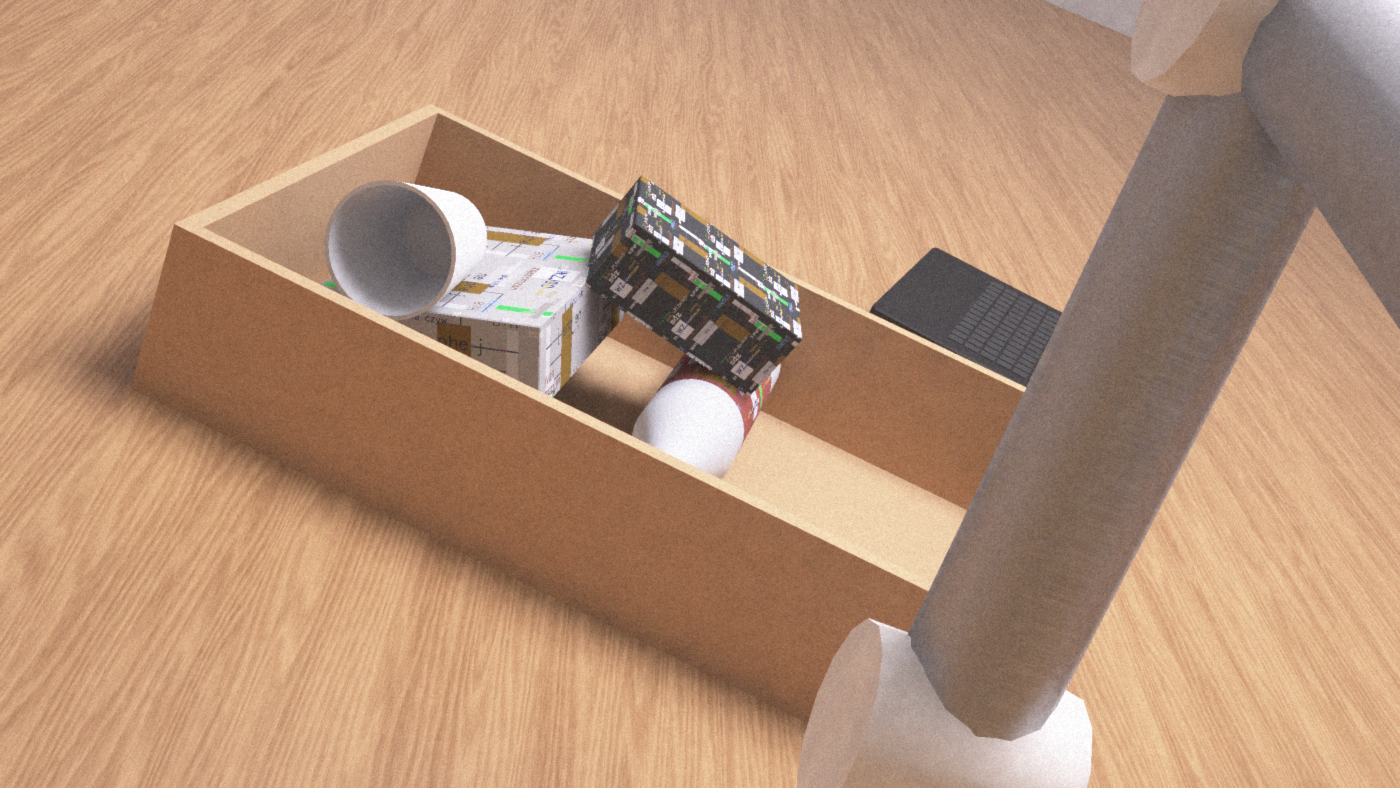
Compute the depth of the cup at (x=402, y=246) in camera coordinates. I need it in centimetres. Approximately 108.3 centimeters.
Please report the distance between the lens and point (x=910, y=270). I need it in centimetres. Approximately 177.0 centimeters.
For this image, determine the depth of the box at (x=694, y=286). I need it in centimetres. Approximately 110.2 centimeters.
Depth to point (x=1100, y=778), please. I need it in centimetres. Approximately 102.8 centimeters.
